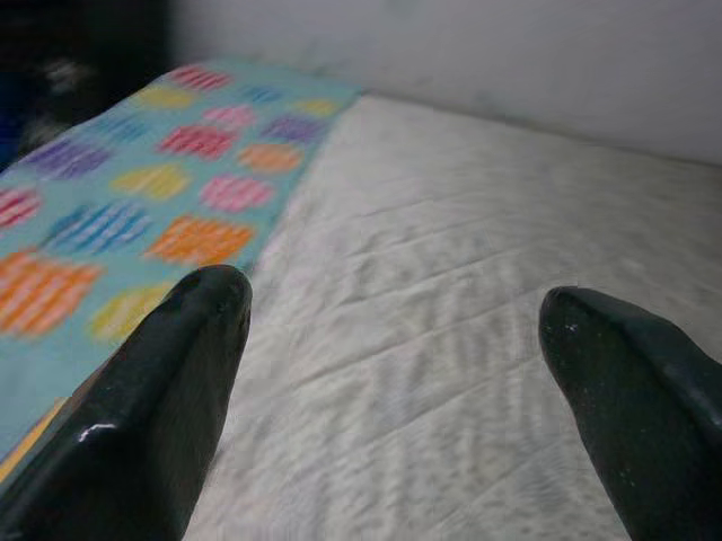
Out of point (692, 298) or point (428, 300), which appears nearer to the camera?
point (428, 300)

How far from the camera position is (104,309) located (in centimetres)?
56.3

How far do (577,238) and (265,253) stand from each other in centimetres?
58.3

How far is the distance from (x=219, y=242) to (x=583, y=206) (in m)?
0.752

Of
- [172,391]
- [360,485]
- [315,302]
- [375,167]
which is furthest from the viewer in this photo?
[375,167]

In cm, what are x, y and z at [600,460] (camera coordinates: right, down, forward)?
(4.1, 3.3, 7.9)

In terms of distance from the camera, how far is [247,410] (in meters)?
0.485

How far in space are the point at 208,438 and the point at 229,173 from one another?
84.9 centimetres

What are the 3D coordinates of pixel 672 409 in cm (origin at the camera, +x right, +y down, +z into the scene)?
(4.2, 1.9, 6.3)

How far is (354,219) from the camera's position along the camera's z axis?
81.2 cm

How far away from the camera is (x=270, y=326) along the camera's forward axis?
1.915 feet

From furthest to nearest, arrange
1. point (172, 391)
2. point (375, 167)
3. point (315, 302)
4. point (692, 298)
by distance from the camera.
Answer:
point (375, 167)
point (692, 298)
point (315, 302)
point (172, 391)

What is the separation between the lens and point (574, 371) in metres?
0.089

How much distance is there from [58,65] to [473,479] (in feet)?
4.258

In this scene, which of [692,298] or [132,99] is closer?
[692,298]

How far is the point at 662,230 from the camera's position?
95.8cm

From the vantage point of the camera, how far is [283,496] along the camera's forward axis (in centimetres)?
42.1

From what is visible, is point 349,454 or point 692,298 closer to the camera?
point 349,454

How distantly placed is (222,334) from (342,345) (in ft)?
1.634

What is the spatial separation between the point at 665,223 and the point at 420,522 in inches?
34.99

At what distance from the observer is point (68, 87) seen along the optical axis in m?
1.155

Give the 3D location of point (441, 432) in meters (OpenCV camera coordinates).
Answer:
(0.083, 0.173, 0.497)

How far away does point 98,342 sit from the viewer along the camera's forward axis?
0.522 m
